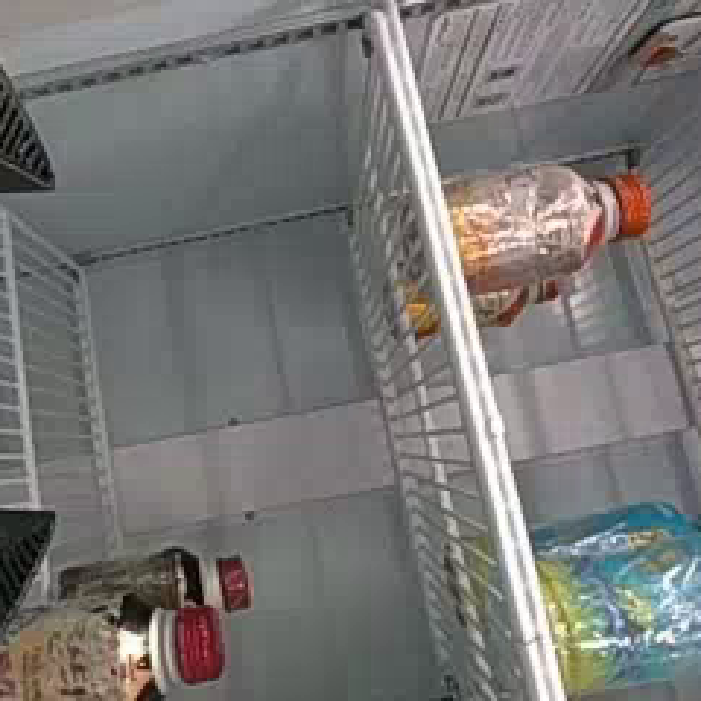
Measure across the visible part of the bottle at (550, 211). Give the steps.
Actual size ~ 5.9 cm
Opposite edges: (544, 169), (560, 276)
Size in the image = sqrt((560 - 544)**2 + (276 - 169)**2) = 108 px
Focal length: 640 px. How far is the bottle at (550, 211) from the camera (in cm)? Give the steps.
Distance from the camera = focal length * actual size / size in the image = 640 * 5.9 / 108 = 35.0 cm
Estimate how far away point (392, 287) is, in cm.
45.9
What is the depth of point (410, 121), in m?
0.299
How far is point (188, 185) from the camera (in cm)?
52.4
